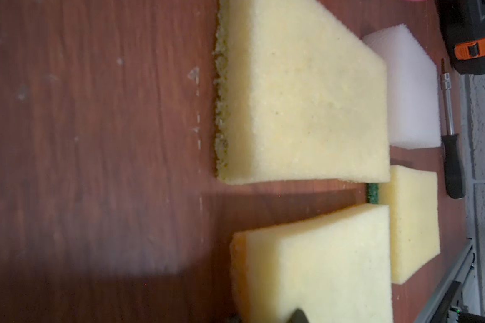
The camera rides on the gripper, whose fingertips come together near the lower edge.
Relative to the gripper, the yellow sponge near (330, 271) is on the right.
The remaining forward travel before the fingers are even with the yellow sponge near (330, 271) is 14 millimeters.
The gripper's vertical error to the yellow sponge near (330, 271), expressed in its own frame, is 6 millimeters up.
